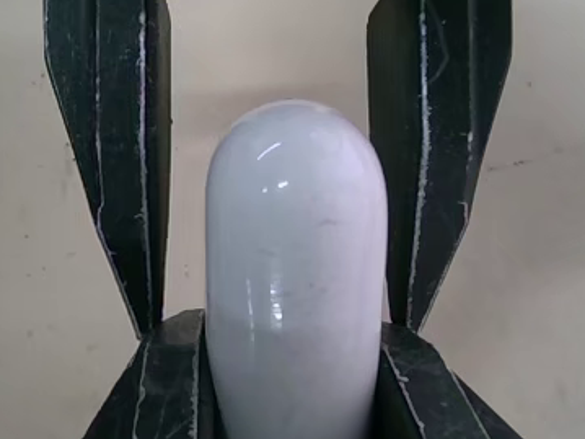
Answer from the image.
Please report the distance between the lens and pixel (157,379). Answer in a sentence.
Pixel (157,379) sits 69 mm from the camera.

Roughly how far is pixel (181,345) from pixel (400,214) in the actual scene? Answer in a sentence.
In the real scene, pixel (181,345) and pixel (400,214) are separated by 38 mm, point to point.

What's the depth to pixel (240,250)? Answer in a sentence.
The depth of pixel (240,250) is 68 mm.

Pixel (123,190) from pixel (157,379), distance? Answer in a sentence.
Pixel (157,379) lies at a distance from pixel (123,190) of about 31 mm.

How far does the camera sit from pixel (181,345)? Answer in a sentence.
Pixel (181,345) has a depth from the camera of 75 mm.

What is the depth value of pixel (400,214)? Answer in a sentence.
Pixel (400,214) lies at roughly 95 mm from the camera.

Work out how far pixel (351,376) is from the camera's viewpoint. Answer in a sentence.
Measured from the camera, pixel (351,376) is 69 mm away.

